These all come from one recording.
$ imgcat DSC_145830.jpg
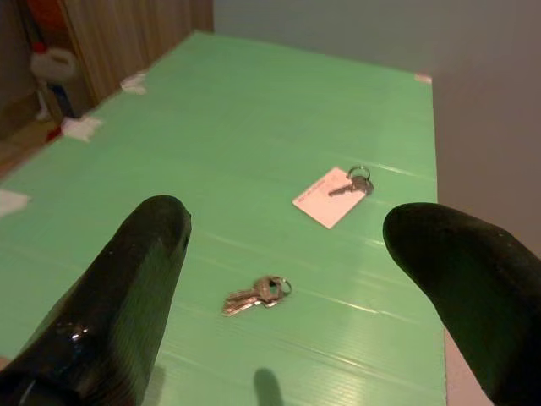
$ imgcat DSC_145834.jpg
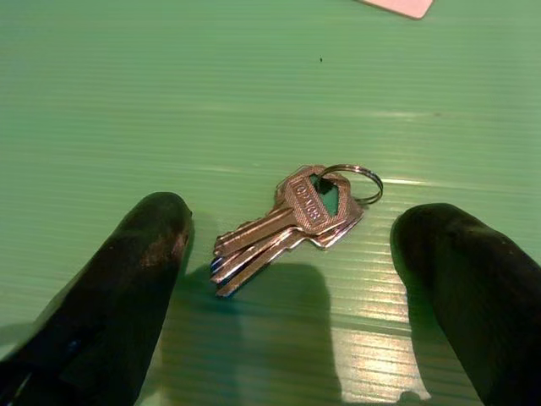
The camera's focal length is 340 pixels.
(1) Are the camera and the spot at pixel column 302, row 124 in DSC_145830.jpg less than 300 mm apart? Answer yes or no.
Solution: No
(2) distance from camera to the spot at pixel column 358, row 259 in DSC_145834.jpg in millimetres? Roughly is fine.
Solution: Approx. 107 mm
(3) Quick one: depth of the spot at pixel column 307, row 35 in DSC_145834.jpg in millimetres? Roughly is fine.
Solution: Approx. 148 mm
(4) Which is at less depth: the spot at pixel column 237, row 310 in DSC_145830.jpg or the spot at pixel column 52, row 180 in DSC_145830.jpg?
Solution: The spot at pixel column 237, row 310 in DSC_145830.jpg
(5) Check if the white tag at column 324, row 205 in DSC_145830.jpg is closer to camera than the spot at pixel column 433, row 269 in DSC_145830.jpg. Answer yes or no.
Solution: No
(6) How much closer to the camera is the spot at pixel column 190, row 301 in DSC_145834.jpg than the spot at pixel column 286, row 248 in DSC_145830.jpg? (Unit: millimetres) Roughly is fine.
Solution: 210 mm
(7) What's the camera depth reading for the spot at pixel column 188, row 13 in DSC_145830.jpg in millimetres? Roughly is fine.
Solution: Approx. 827 mm
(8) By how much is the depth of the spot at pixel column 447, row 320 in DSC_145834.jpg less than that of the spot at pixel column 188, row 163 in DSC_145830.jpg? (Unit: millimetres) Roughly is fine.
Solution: 305 mm
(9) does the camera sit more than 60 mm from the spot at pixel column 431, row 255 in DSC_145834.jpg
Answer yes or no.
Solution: Yes
